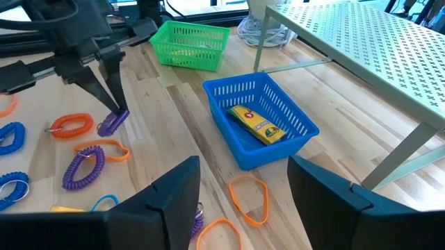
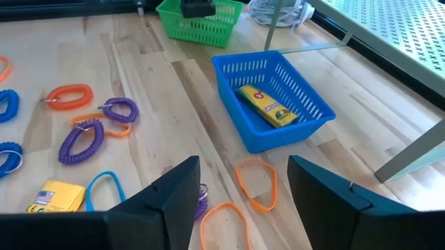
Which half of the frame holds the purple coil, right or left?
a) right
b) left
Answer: b)
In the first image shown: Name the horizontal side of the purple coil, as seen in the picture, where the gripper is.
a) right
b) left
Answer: a)
